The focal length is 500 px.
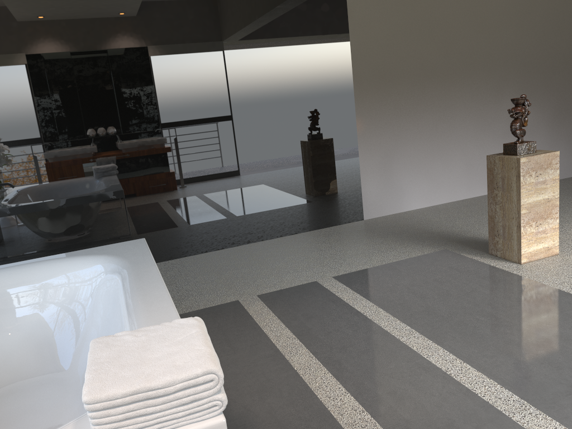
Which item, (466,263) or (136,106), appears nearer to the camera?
(466,263)

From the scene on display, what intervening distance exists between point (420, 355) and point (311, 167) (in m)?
2.52

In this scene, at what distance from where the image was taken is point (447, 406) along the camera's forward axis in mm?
1881

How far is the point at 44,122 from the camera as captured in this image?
3684 millimetres

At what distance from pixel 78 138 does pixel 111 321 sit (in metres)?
2.02

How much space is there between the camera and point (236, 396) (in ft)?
6.90

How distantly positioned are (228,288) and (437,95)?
2.93m

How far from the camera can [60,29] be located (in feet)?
11.9

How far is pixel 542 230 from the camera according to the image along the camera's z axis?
3.23 m

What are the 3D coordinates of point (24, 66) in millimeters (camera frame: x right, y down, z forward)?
(-1892, -1036, 3581)

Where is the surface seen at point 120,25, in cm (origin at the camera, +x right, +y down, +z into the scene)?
(-126, -140, 376)

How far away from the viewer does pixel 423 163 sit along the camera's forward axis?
4.95 meters

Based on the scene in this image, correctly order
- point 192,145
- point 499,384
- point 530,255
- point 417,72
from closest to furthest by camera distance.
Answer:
1. point 499,384
2. point 530,255
3. point 192,145
4. point 417,72

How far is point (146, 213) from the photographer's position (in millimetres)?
4056

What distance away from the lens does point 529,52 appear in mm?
5202

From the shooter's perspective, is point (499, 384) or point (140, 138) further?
point (140, 138)

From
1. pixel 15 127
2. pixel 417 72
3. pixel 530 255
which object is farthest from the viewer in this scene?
pixel 417 72

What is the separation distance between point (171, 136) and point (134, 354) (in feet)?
9.94

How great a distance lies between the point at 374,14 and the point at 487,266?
2536 mm

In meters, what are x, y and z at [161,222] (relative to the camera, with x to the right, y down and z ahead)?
(-1.03, 0.11, 4.11)

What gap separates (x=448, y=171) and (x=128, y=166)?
3133 millimetres

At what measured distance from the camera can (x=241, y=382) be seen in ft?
7.23

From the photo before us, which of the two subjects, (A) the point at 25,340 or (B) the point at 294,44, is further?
(B) the point at 294,44
